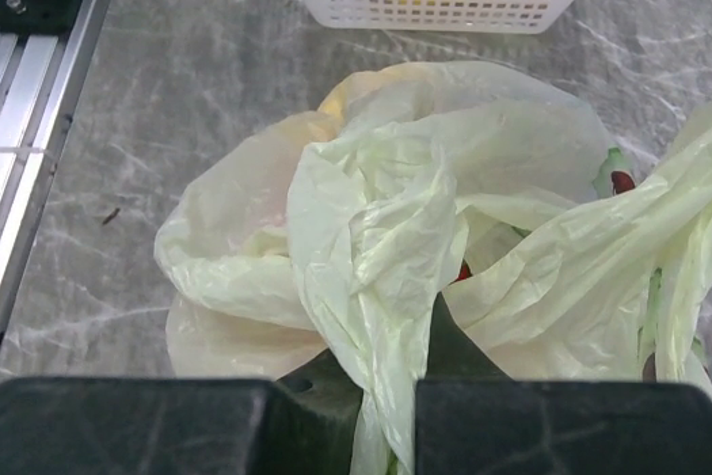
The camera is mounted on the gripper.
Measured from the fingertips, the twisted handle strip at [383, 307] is 4.1 cm away.
